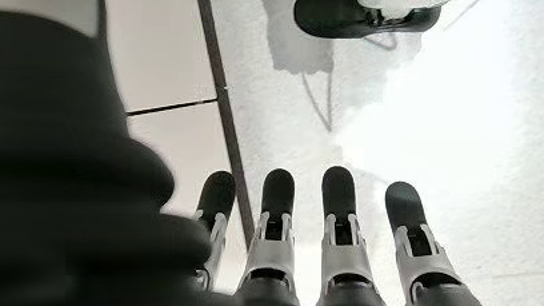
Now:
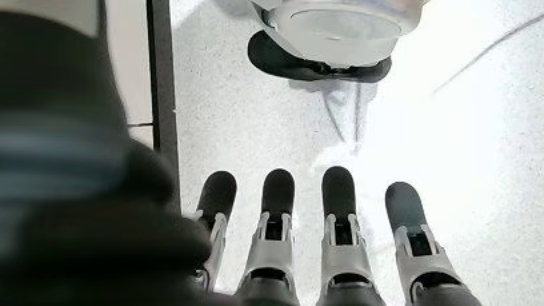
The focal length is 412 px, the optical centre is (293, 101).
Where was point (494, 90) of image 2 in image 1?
out of view
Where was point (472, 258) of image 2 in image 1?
[543, 187]
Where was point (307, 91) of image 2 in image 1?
[359, 48]
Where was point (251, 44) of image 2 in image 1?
[294, 9]
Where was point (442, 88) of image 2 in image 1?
[495, 25]
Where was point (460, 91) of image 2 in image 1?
[514, 25]
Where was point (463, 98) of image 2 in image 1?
[518, 32]
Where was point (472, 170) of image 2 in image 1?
[534, 102]
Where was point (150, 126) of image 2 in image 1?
[212, 101]
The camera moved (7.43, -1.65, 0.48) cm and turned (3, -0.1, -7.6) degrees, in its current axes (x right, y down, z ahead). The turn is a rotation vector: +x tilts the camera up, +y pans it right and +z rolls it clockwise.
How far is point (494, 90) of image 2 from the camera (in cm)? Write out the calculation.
In image 1: out of view, so can't triangulate
Estimated depth: about 50.9 cm
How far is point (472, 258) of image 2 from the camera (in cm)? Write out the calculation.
In image 1: (543, 187)
Lens distortion: too large to triangulate
Estimated depth: about 51.0 cm
